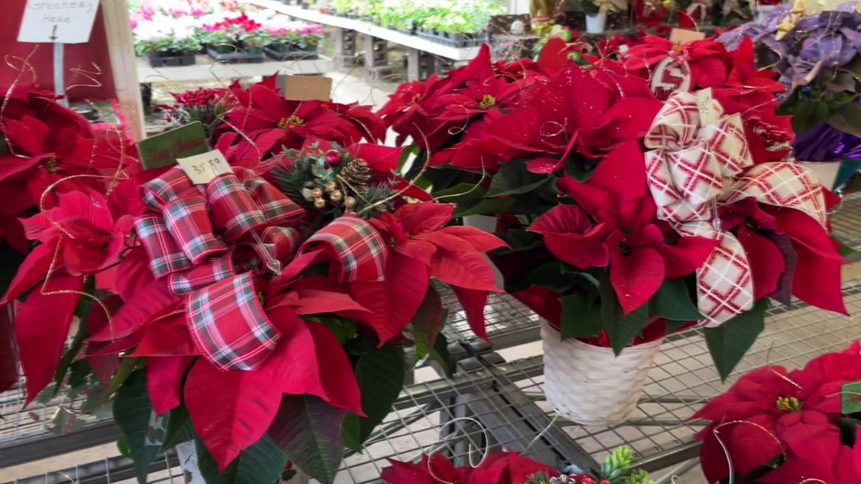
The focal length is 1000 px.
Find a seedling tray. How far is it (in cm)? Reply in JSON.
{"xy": [236, 57], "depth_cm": 413.9}
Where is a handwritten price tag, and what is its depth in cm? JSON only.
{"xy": [204, 166], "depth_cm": 113.1}
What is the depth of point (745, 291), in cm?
123.9
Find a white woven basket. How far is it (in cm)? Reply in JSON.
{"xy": [593, 378], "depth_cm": 138.0}
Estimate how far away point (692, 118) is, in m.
1.26
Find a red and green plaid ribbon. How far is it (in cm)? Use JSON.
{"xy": [219, 257], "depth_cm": 108.4}
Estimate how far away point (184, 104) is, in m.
1.51
